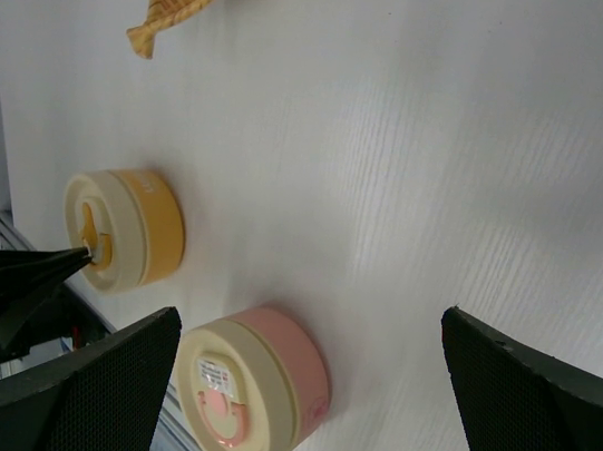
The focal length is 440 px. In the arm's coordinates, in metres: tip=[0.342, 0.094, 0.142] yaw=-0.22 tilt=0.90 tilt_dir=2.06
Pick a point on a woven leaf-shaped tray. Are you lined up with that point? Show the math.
Woven leaf-shaped tray: at (174, 1)
Going straight down, the gripper lands at: (454, 250)
Offset right in the picture ≈ -0.201 m
Offset up in the picture ≈ 0.156 m
Picture right, in the arm's axes = (cos(yaw), sin(yaw)) = (cos(-0.22), sin(-0.22)) = (0.976, -0.218)
Picture up, in the arm's axes = (-sin(yaw), cos(yaw)) = (0.218, 0.976)
Move = offset right × picture right + offset up × picture up = -0.201 × (0.976, -0.218) + 0.156 × (0.218, 0.976) = (-0.162, 0.196) m
Goal = tip + move = (0.342, 0.094) + (-0.162, 0.196) = (0.180, 0.290) m
Length of the move = √((-0.162)² + 0.196²) = 0.254 m
Lined up (within 0.02 m)? 0.254 ≥ 0.02, so no
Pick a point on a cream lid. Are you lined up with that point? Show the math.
Cream lid: at (235, 399)
Going straight down, the gripper lands at: (454, 250)
Offset right in the picture ≈ -0.125 m
Offset up in the picture ≈ -0.116 m
Picture right, in the arm's axes = (cos(yaw), sin(yaw)) = (cos(-0.22), sin(-0.22)) = (0.976, -0.218)
Picture up, in the arm's axes = (-sin(yaw), cos(yaw)) = (0.218, 0.976)
Move = offset right × picture right + offset up × picture up = -0.125 × (0.976, -0.218) + (-0.116) × (0.218, 0.976) = (-0.147, -0.086) m
Goal = tip + move = (0.342, 0.094) + (-0.147, -0.086) = (0.195, 0.008) m
Length of the move = √((-0.147)² + (-0.086)²) = 0.170 m
Lined up (within 0.02 m)? 0.170 ≥ 0.02, so no
